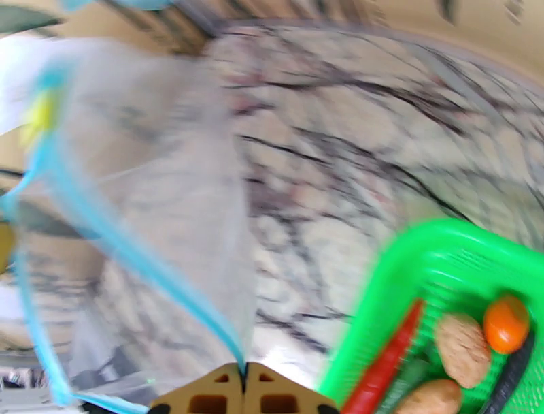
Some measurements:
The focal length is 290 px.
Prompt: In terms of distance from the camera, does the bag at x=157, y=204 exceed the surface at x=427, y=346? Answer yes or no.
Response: Yes

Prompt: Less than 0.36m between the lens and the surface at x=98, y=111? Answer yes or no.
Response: No

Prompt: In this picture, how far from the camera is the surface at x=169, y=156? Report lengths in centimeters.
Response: 50.7cm

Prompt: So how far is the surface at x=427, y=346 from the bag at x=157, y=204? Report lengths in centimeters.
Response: 48.5cm

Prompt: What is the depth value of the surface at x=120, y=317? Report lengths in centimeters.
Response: 51.8cm

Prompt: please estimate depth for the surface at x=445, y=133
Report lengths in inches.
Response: 10.2in

